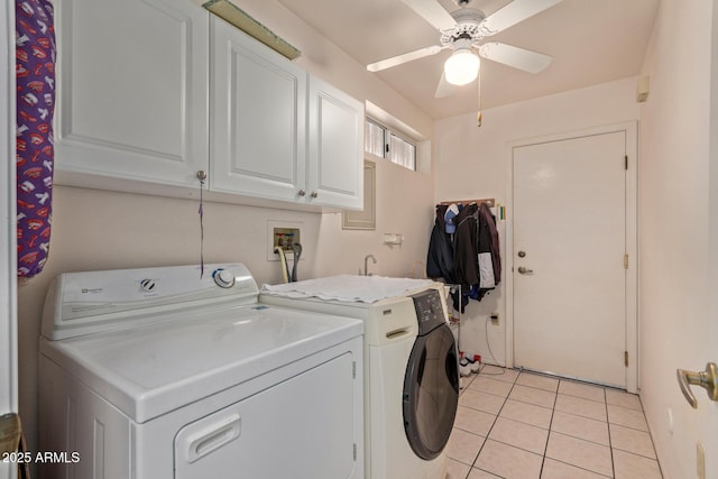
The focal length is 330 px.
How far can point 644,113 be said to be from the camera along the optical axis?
8.25 feet

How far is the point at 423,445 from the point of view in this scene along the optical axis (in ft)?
4.63

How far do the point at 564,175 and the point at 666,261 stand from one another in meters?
1.53

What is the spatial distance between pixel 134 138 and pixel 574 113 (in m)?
3.35

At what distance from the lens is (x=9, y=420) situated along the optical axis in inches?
19.0

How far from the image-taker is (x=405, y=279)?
6.20 feet

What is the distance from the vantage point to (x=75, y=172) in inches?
35.2

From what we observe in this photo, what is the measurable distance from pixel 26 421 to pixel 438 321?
4.91ft

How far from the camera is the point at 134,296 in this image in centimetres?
111

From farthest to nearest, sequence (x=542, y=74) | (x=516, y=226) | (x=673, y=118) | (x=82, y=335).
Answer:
(x=516, y=226), (x=542, y=74), (x=673, y=118), (x=82, y=335)

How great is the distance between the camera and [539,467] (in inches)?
71.9

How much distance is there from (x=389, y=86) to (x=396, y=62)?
1.09 meters

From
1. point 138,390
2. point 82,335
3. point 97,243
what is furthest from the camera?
point 97,243

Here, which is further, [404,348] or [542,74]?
[542,74]

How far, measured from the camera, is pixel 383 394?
4.00 ft

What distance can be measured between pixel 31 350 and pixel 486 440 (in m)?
2.27

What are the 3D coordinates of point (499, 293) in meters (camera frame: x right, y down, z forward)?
(1.39, 0.53, 3.30)

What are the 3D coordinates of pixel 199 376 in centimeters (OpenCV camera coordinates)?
(-34, 29, 71)

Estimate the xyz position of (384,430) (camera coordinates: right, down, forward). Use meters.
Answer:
(0.09, 0.70, 1.22)

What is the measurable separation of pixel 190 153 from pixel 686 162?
6.16ft

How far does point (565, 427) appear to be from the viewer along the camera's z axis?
221cm

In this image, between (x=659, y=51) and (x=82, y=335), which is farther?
(x=659, y=51)

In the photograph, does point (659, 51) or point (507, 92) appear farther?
point (507, 92)
